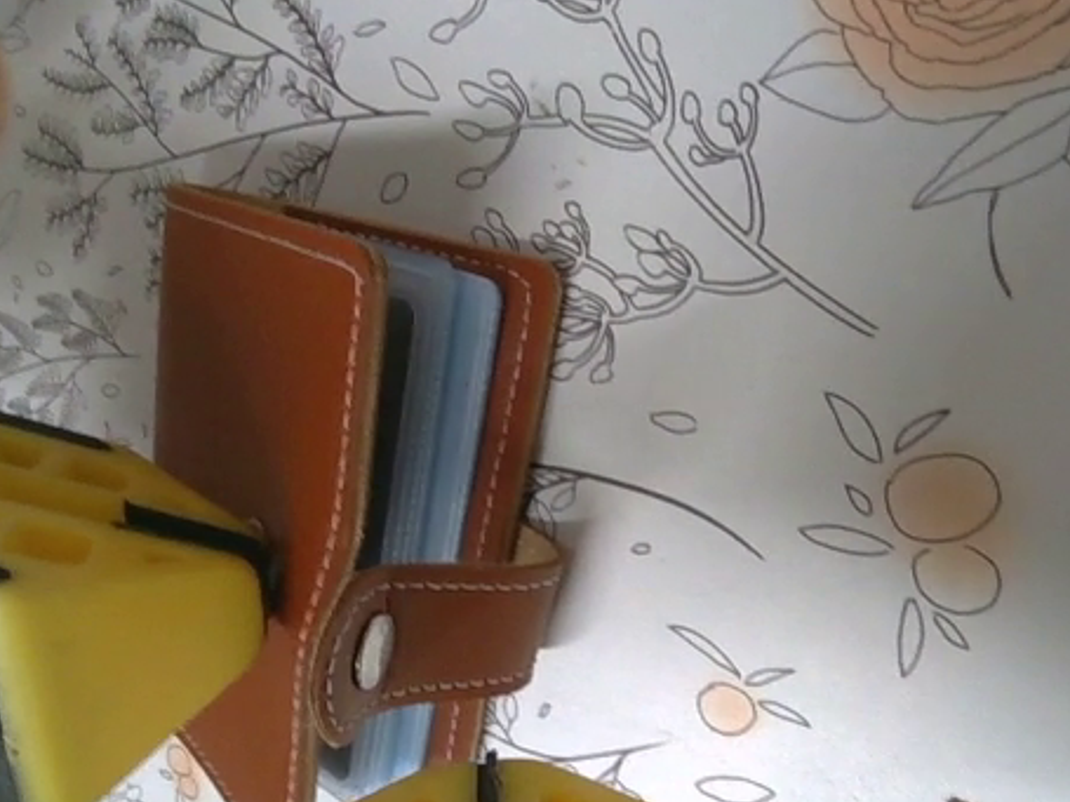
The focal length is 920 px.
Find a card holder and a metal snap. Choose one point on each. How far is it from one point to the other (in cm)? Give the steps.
Card holder: pixel (271, 290), depth: about 13.3 cm
Metal snap: pixel (377, 645), depth: about 11.9 cm
Gap across the image: about 5.1 cm
Depth gap = 13.3 - 11.9 = 1.4 cm
Distance = sqrt(gap across the image^2 + depth gap^2) = sqrt(5.1^2 + 1.4^2) = 5.3 cm
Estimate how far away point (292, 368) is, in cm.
13.0
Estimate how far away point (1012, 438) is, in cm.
10.5
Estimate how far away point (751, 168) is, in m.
0.118
